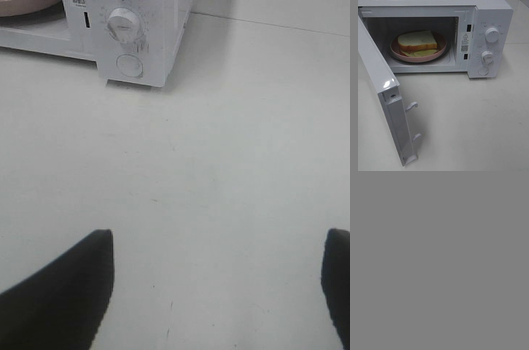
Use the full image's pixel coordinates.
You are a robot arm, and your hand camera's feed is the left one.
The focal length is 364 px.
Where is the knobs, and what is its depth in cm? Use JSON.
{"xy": [124, 22], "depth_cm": 42.7}
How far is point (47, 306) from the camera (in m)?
0.075
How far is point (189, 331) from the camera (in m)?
0.333
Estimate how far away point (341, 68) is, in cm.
62.1
